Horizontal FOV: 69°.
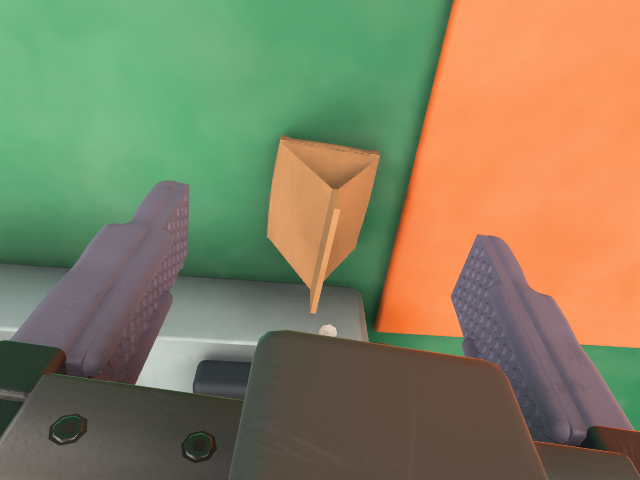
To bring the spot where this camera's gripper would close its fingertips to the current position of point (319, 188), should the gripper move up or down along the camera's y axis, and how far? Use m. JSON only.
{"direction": "up", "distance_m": 0.020}

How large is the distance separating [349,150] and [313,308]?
6.8cm

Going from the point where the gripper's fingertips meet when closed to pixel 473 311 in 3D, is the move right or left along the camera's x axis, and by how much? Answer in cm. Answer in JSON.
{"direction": "right", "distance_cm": 4.5}

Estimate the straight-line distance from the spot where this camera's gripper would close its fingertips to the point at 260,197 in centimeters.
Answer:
6.6

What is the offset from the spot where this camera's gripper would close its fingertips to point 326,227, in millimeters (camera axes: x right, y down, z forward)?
(-1, -6, 9)

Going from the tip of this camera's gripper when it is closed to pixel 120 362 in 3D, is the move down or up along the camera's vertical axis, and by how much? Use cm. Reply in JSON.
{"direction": "down", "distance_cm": 2.7}

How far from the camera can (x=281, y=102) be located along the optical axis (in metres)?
0.189

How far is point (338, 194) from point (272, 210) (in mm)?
54

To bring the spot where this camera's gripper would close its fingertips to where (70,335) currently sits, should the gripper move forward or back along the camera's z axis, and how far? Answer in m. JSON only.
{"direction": "back", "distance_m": 0.070}

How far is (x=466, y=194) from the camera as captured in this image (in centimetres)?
20.8

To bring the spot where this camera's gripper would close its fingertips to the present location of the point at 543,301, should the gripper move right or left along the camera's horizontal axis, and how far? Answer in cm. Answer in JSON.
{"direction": "right", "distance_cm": 5.8}

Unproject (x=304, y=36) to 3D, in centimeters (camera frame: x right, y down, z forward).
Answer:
(-0.6, -7.7, 17.5)

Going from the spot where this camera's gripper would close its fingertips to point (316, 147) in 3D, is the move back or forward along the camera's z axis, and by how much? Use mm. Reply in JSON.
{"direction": "forward", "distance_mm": 35}

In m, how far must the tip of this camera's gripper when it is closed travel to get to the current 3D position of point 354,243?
0.062

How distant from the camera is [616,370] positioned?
0.289 m

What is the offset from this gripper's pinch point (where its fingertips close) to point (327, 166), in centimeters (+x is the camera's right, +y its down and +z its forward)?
(0.0, -3.1, 3.2)

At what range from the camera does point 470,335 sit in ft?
0.474

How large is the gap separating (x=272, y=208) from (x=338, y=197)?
0.055m

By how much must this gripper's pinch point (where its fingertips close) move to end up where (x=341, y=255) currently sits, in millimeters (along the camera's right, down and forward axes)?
(7, 6, 48)

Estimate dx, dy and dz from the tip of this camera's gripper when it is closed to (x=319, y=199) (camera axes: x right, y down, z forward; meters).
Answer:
(-0.003, -0.016, 0.016)
